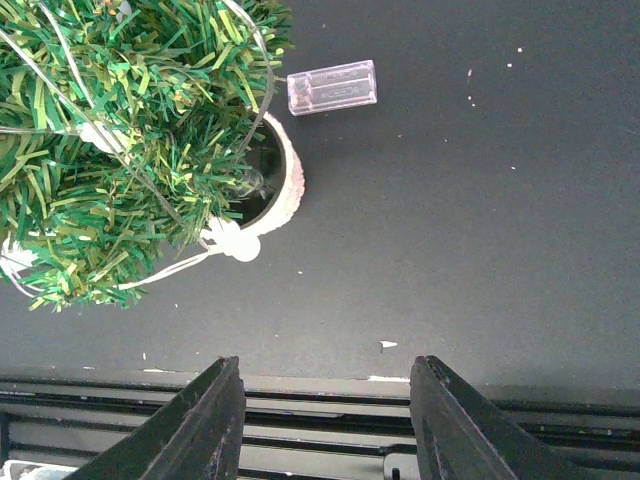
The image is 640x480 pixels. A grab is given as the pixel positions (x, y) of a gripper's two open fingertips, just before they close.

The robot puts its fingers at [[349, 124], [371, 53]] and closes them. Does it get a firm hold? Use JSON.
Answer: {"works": true}

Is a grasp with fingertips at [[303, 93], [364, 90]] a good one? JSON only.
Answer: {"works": false, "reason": "too_narrow"}

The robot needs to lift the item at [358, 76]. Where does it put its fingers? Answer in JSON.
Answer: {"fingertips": [[331, 62], [334, 122]]}

